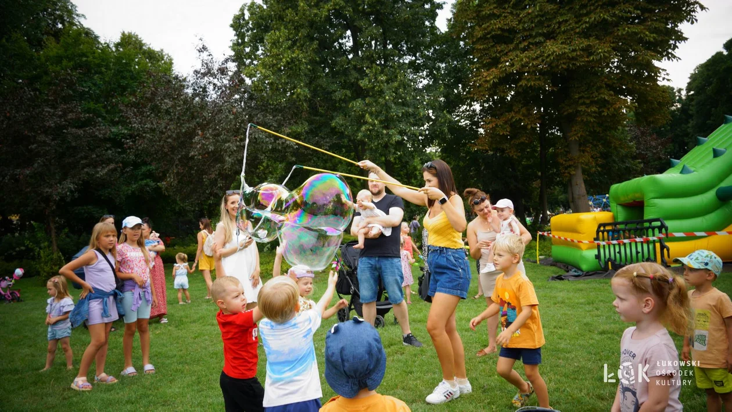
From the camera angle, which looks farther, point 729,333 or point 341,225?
point 341,225

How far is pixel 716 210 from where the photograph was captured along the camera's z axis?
434 inches

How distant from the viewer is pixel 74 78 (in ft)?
61.6

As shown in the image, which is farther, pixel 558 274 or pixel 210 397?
pixel 558 274

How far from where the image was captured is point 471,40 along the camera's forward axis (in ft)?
68.2

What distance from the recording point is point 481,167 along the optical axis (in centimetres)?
2458

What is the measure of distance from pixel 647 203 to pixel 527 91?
1067 centimetres

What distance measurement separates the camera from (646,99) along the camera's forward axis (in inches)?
770

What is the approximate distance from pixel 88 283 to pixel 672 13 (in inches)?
839

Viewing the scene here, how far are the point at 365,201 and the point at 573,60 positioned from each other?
53.6 feet

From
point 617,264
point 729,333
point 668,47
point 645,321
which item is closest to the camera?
point 645,321

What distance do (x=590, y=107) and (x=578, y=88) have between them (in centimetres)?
96

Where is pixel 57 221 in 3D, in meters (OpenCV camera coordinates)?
(-14.20, 0.70, 21.25)

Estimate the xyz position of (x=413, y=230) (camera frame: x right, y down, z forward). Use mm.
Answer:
(1282, 661, 12492)

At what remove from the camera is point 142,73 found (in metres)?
26.1

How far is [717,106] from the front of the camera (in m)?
33.2

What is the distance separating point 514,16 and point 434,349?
17664mm

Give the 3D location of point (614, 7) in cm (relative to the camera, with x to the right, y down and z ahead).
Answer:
(956, -763, 1777)

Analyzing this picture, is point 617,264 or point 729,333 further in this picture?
point 617,264

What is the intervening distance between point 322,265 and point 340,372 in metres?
2.01

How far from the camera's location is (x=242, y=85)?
62.0 ft

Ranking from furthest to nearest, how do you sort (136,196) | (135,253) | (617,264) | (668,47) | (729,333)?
(136,196)
(668,47)
(617,264)
(135,253)
(729,333)

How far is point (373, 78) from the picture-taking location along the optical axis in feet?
61.2
